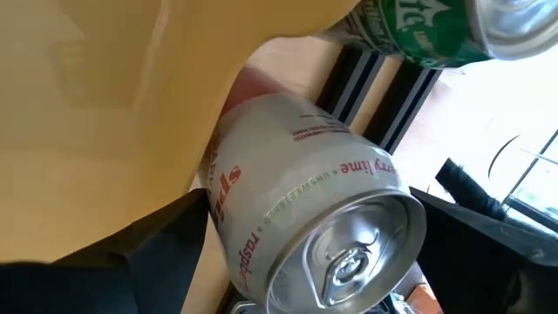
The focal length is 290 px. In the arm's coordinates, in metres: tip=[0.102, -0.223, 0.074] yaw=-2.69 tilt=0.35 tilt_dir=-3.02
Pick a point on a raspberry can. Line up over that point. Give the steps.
Raspberry can: pixel (318, 214)
Where the gripper would land: (305, 205)
Error right in the picture ~ -0.011 m, after correcting for the viewing angle (in raw pixels, the point is right of the landing spot)
Error up in the picture ~ 0.020 m, after correcting for the viewing angle (in raw pixels, the point is below the landing spot)
Picture right, in the arm's axes = (cos(yaw), sin(yaw)) = (cos(-2.69), sin(-2.69)) = (-0.900, -0.436)
Picture up, in the arm's axes = (-sin(yaw), cos(yaw)) = (0.436, -0.900)
Move = error right * picture right + error up * picture up = -0.011 * (-0.900, -0.436) + 0.020 * (0.436, -0.900) = (0.019, -0.013) m
Target = tip + move = (0.102, -0.223) + (0.019, -0.013) = (0.121, -0.236) m
Length of the move = sqrt(0.019**2 + (-0.013)**2) = 0.023 m
Already lined up (within 0.02 m)? 0.023 >= 0.02, so no
